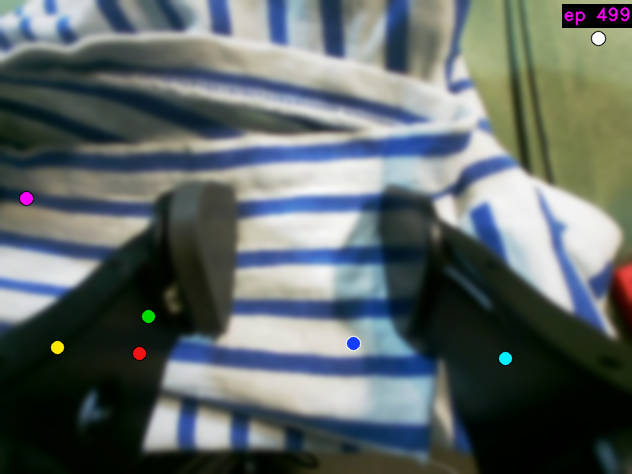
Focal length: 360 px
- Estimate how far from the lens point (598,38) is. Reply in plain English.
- Point (598,38) sits about 13.9 cm away.
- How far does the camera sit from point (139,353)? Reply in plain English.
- I'd estimate 7.7 cm.
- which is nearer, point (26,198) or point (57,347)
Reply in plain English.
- That would be point (57,347).
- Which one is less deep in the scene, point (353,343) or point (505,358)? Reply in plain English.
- Should be point (505,358).
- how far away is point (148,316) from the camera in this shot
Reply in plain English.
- Around 8.1 cm.
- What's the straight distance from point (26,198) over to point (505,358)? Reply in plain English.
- Roughly 15.7 cm.
